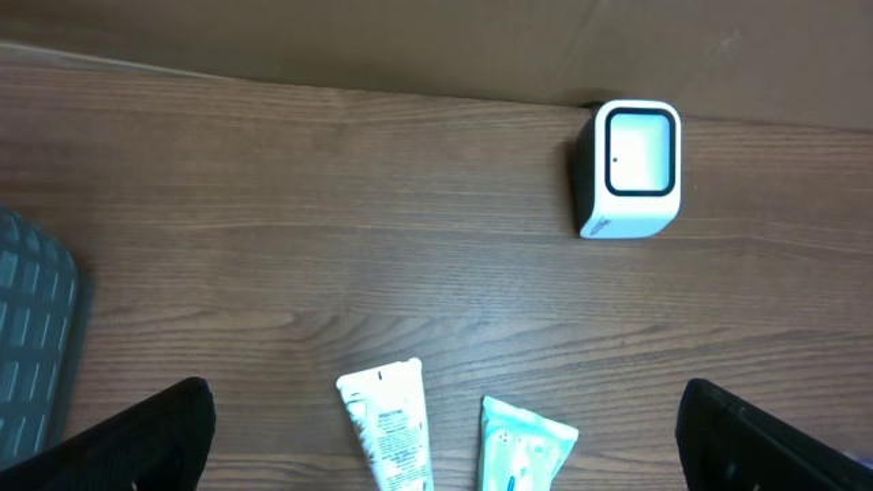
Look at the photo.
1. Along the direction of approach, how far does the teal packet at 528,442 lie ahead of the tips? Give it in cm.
Roughly 20.2 cm
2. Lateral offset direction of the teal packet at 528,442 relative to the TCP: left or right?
Right
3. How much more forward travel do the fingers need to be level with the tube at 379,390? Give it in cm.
Roughly 21.9 cm
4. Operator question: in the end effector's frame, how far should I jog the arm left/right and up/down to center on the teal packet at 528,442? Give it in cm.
Right: 8.0 cm, down: 25.3 cm
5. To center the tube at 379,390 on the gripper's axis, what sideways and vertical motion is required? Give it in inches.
Left: 2.0 in, down: 8.2 in
